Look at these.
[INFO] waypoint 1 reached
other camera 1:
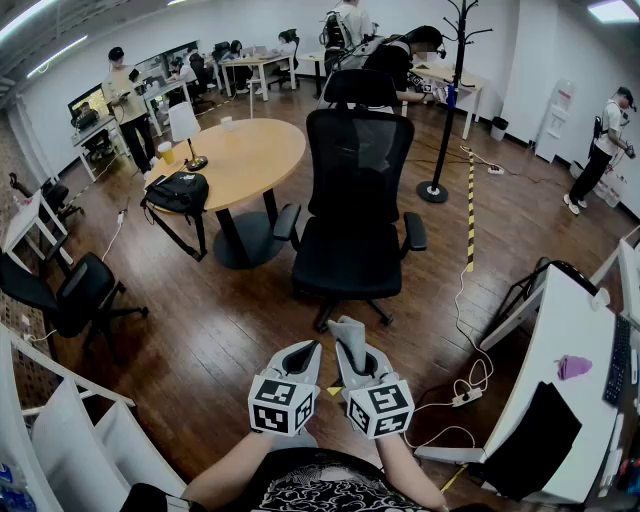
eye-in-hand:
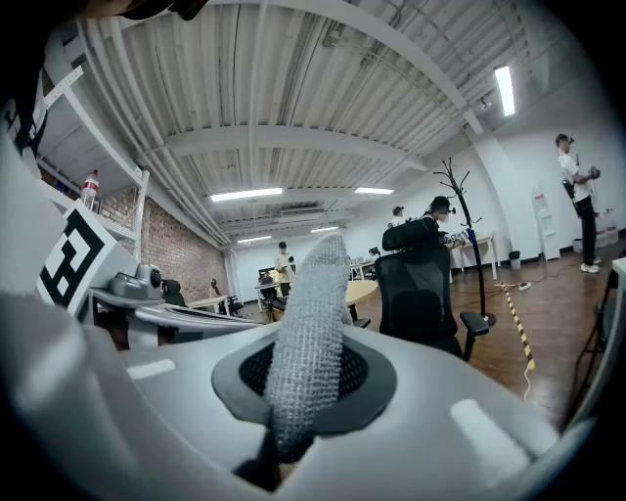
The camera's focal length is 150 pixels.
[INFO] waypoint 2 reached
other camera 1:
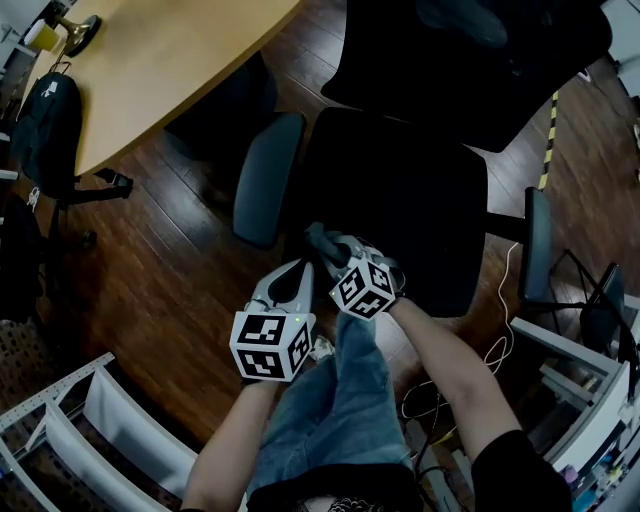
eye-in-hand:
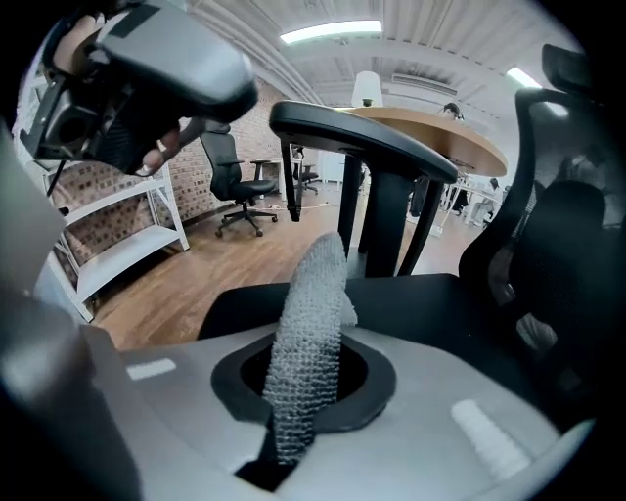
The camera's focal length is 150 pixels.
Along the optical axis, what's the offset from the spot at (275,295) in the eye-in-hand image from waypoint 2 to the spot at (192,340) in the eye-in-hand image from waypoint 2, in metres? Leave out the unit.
0.32
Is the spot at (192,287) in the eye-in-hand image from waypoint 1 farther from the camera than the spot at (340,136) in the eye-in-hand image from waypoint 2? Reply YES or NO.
YES
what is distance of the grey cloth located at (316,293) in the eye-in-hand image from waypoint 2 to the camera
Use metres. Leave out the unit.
0.08
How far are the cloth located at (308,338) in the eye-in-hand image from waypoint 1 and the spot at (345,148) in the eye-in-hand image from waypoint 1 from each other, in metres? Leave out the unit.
2.64
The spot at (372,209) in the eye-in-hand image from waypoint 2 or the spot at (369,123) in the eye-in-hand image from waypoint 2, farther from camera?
spot at (372,209) in the eye-in-hand image from waypoint 2
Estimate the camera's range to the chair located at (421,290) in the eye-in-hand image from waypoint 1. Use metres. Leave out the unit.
0.77
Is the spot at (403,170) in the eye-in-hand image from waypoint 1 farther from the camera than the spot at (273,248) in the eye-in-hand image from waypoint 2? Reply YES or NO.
YES
